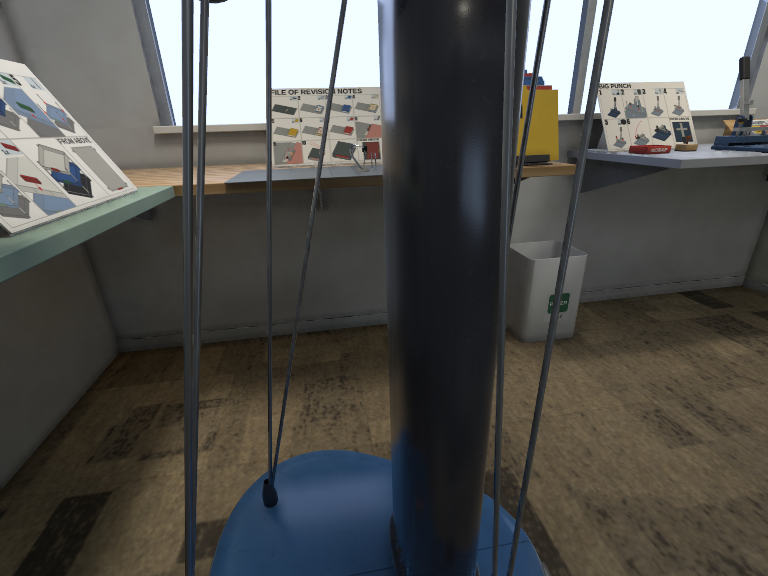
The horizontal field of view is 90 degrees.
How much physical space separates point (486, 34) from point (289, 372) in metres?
0.526

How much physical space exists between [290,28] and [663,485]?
194.9 centimetres

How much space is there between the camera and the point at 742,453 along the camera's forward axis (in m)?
1.142

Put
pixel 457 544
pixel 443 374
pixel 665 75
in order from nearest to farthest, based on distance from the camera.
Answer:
pixel 443 374, pixel 457 544, pixel 665 75

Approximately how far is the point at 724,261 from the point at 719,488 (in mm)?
1694

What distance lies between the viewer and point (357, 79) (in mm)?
1584

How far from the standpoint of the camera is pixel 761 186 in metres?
2.042

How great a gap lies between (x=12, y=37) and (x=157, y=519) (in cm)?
162.7

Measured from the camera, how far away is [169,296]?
172.9 centimetres

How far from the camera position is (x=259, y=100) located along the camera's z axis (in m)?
1.553

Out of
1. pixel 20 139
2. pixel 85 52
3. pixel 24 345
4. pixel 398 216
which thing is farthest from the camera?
pixel 85 52

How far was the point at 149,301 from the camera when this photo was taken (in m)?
1.723

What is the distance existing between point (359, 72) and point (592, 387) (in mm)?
1539

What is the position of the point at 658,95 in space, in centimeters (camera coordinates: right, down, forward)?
(116.1, -81.4, 163.0)

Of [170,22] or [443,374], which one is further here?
[170,22]

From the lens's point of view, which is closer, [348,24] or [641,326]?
[348,24]

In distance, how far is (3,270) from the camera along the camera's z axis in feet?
1.484

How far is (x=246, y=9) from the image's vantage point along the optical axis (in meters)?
1.435

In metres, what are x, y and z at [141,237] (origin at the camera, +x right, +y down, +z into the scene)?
(-1.017, -0.212, 1.616)

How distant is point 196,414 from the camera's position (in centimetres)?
38.2

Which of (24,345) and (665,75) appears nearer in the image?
(24,345)

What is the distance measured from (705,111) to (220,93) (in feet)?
7.100

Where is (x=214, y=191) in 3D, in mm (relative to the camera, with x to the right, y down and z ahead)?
(-454, -258, 1032)
